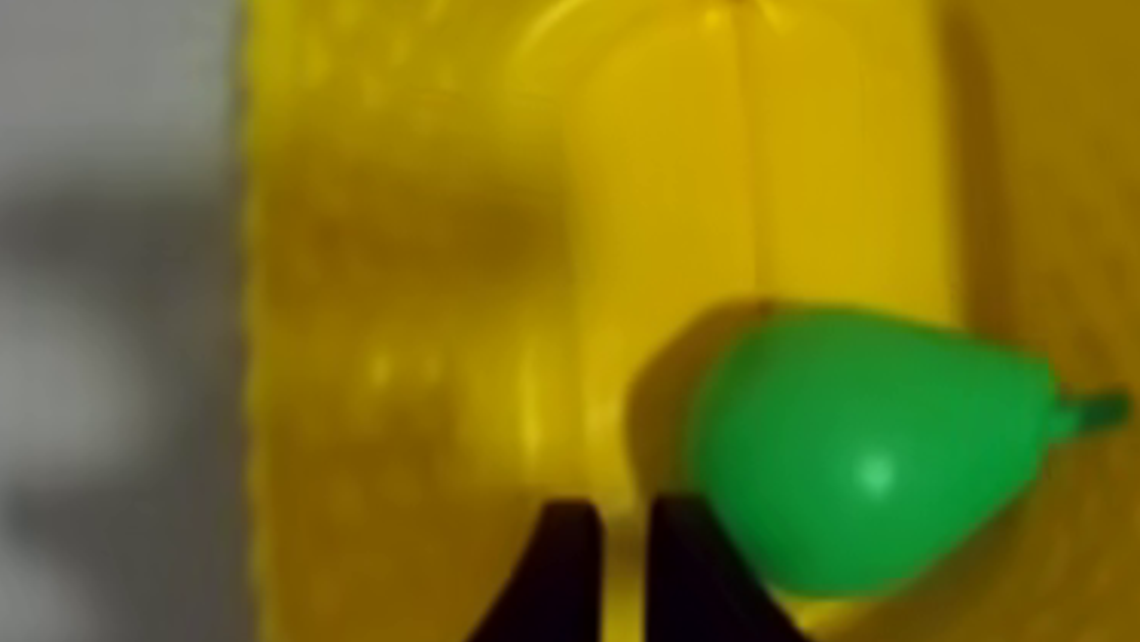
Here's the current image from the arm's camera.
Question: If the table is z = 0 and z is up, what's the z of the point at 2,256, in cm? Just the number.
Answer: 0.0

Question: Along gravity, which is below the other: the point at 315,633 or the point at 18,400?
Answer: point at 18,400

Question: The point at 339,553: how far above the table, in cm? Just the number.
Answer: 9.5

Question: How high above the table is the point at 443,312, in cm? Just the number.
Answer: 3.6

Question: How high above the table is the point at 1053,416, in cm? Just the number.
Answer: 4.7

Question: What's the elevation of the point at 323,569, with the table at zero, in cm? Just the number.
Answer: 10.1

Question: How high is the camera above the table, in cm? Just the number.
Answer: 31.1

